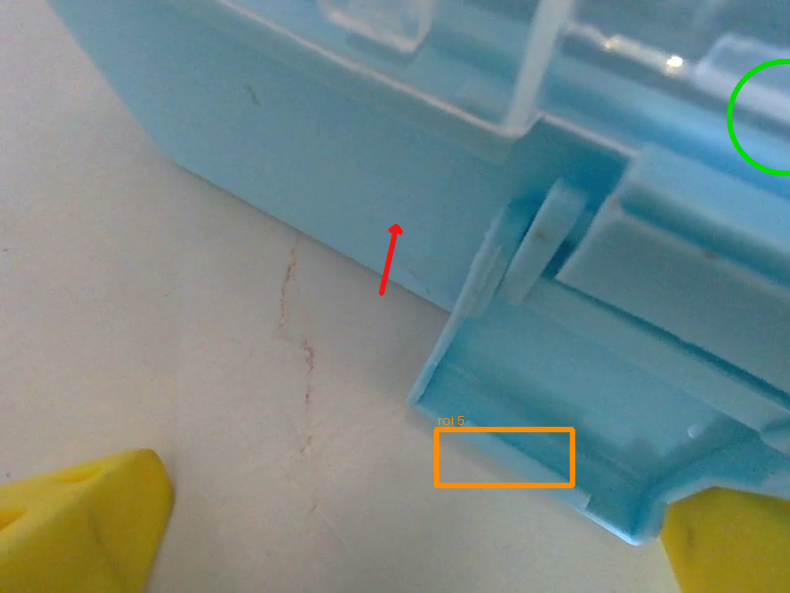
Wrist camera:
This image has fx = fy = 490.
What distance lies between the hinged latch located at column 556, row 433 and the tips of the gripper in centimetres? 3.1 centimeters
